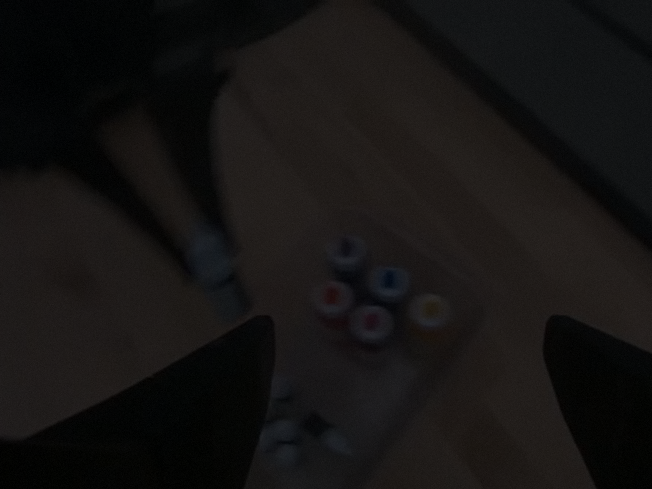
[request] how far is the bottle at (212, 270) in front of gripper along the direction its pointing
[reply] Around 9.3 cm
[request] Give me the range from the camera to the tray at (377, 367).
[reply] Around 44.5 cm
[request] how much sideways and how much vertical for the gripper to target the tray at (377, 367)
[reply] Left by 0.9 cm, then down by 19.6 cm
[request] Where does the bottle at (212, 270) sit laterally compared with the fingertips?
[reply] Left by 8.1 cm
